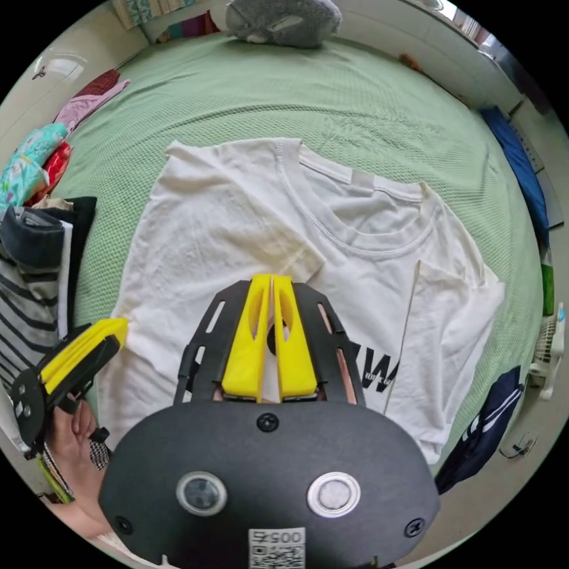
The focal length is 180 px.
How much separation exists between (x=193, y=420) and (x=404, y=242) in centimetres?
27.3

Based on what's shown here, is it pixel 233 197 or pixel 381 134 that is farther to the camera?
pixel 381 134

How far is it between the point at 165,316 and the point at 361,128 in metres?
0.447

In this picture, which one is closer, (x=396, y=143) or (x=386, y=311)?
(x=386, y=311)

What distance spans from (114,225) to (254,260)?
246 mm

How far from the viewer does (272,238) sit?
0.210 m

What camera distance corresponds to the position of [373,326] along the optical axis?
0.666ft

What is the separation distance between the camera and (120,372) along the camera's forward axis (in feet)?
0.606

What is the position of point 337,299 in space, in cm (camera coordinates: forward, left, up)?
(20.7, -6.1, -1.8)

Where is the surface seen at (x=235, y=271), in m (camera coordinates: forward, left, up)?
(0.206, 0.056, 0.016)

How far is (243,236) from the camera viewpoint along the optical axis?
209 millimetres

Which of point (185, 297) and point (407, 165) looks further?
point (407, 165)

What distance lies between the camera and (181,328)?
7.81 inches

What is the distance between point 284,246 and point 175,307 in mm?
153

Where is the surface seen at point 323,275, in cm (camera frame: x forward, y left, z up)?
(20.9, -4.5, 1.0)

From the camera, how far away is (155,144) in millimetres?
221

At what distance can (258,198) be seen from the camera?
213 millimetres

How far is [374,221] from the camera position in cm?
21.6

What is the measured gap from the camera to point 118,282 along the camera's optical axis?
199 mm

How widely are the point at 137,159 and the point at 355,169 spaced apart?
0.374m

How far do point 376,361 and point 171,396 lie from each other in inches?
10.56
